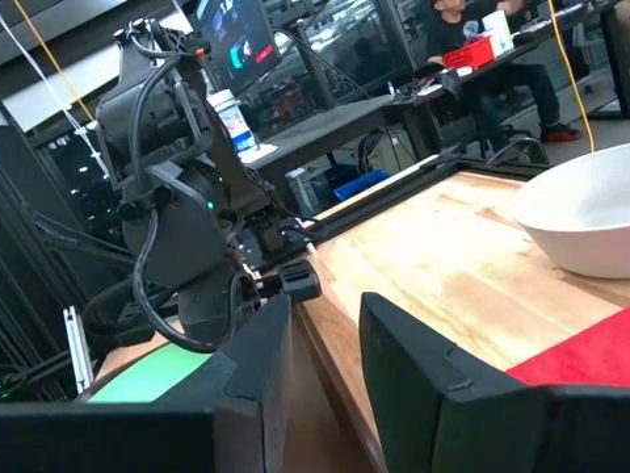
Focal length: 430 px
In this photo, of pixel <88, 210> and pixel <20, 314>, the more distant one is pixel <88, 210>.
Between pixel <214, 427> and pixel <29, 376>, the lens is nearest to pixel <214, 427>.
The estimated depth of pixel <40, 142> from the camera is 3.29 m.
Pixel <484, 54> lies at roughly 2.69 m from the camera.
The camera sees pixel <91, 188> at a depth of 3.42 m.
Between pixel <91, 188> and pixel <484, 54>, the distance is 3.10 m.
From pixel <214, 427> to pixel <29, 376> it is 0.95 m.
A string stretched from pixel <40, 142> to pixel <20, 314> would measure 1.59 m.
